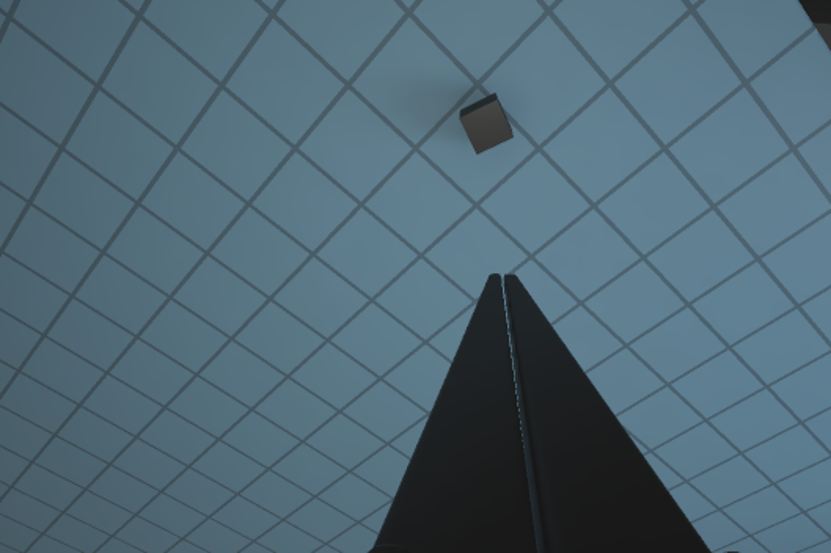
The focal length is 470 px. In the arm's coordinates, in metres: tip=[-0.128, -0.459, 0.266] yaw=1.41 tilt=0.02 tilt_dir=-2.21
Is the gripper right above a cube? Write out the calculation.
Cube: pixel (486, 123)
Spot straight below the gripper: (487, 121)
Error right in the picture ≈ -0.001 m
Error up in the picture ≈ 0.000 m
Picture right, in the arm's axes = (cos(yaw), sin(yaw)) = (cos(1.41), sin(1.41)) = (0.160, 0.987)
Picture up, in the arm's axes = (-sin(yaw), cos(yaw)) = (-0.987, 0.160)
Move = error right · picture right + error up · picture up = -0.001 · (0.160, 0.987) + 0.000 · (-0.987, 0.160) = (0.000, -0.001) m
New position = tip + move = (-0.128, -0.459) + (0.000, -0.001) = (-0.128, -0.460) m
Length of the move = √(0.000² + (-0.001)²) = 0.001 m
Lined up (within 0.02 m)? 0.001 < 0.02, so yes
